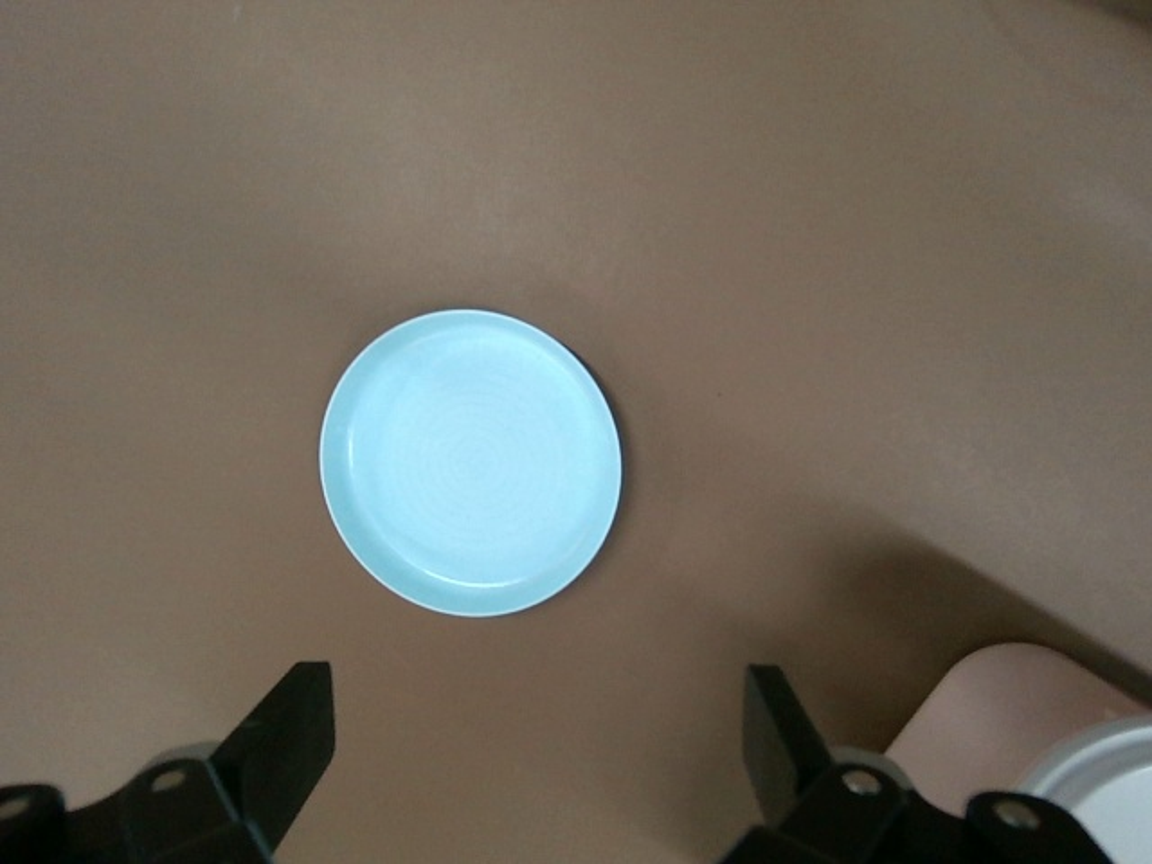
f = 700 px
The span of the empty blue plate from edge to edge is 18.7 cm.
From the viewpoint of this photo, the empty blue plate is 43.3 cm away.
